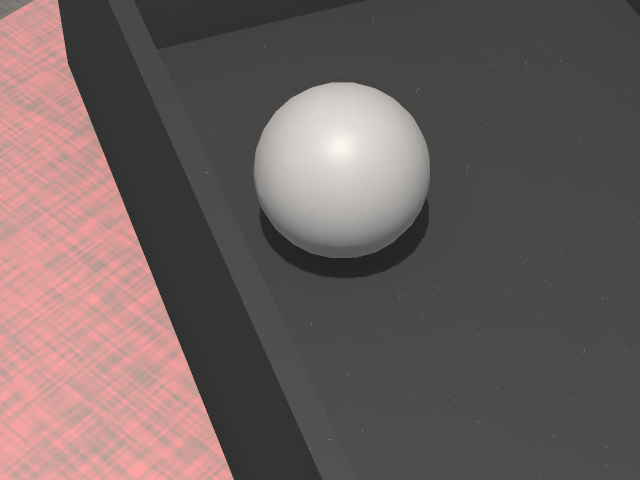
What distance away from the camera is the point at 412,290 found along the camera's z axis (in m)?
0.572

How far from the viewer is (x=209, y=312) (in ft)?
1.552

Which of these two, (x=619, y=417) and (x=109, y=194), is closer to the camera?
(x=619, y=417)

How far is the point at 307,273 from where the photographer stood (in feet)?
1.896

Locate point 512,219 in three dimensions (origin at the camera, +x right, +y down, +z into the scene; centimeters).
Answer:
(7.7, -0.8, 59.7)

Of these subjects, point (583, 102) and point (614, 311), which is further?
point (583, 102)

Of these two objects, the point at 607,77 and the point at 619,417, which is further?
the point at 607,77

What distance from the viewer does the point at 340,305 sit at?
567 millimetres

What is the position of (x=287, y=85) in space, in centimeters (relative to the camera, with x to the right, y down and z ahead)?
(-1.4, -6.7, 65.3)

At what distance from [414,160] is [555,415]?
0.344 feet

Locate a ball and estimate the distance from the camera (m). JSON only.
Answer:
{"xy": [342, 170], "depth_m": 0.536}

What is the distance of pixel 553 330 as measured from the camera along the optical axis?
55.8cm

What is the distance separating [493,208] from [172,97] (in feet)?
0.581

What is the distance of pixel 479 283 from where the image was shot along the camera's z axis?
57.4 centimetres

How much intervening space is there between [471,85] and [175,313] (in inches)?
7.26

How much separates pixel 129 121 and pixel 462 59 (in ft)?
0.624

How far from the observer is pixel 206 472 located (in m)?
0.519

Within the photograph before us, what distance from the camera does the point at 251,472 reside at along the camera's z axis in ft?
1.562
